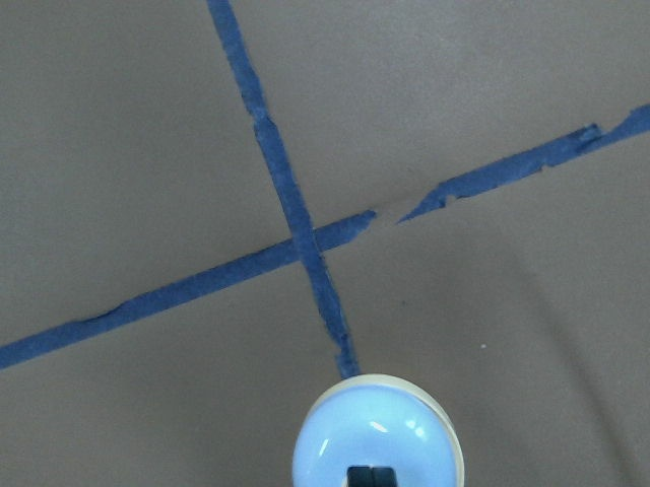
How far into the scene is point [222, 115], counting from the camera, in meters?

0.208 meters

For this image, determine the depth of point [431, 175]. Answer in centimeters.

19.4 centimeters

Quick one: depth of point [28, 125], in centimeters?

22.1 centimeters

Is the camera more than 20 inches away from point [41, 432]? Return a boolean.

false

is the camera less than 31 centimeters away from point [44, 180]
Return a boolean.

true

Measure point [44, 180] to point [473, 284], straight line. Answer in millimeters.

199 millimeters

